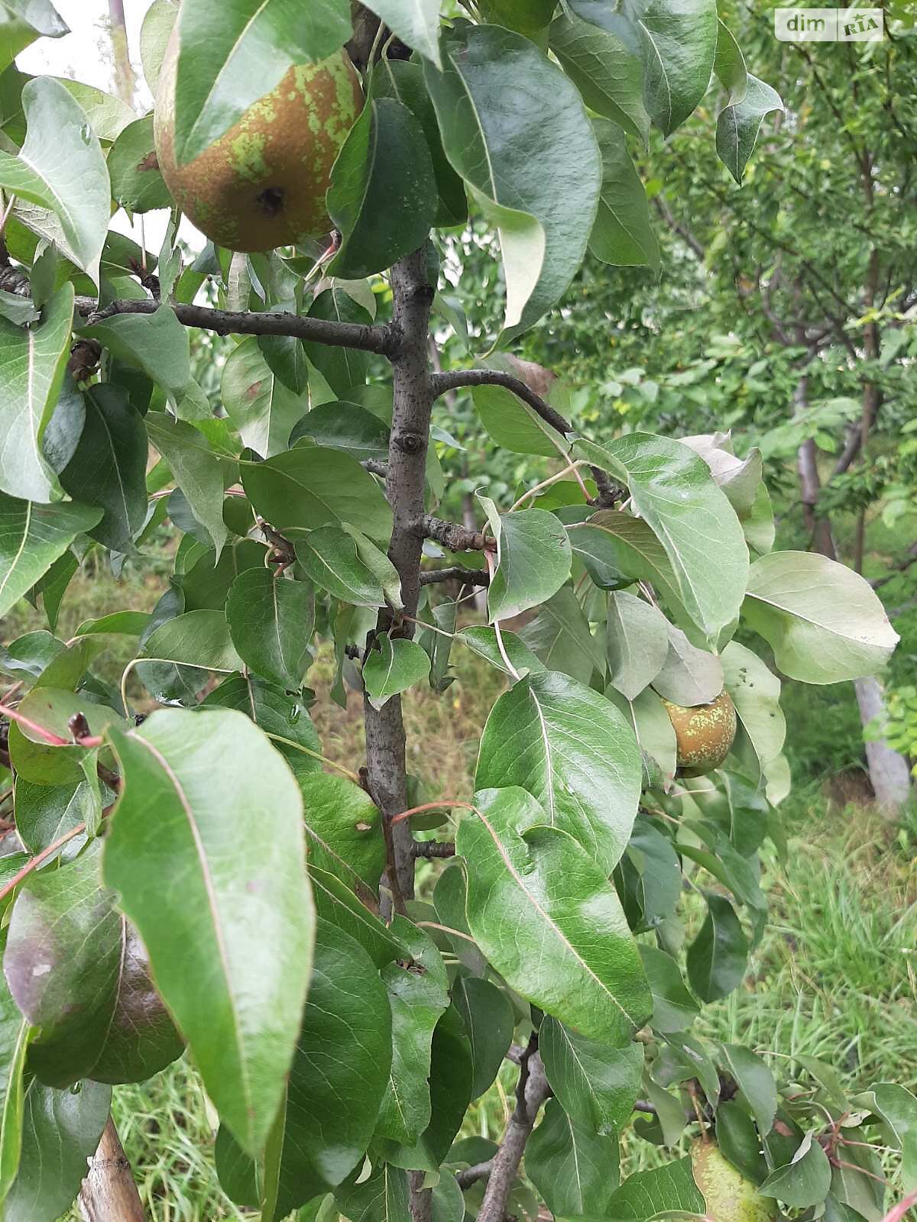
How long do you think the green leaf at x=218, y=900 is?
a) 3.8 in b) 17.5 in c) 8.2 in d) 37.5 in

a) 3.8 in

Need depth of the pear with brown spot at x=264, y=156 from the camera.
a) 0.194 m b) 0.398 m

b) 0.398 m

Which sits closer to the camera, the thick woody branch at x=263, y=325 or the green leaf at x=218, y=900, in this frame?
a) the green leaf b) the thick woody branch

a) the green leaf

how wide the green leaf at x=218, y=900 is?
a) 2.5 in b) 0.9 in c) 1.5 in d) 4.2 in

c) 1.5 in

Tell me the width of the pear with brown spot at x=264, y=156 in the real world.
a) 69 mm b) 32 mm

a) 69 mm

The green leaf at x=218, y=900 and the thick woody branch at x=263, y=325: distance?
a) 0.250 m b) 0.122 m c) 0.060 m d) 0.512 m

a) 0.250 m

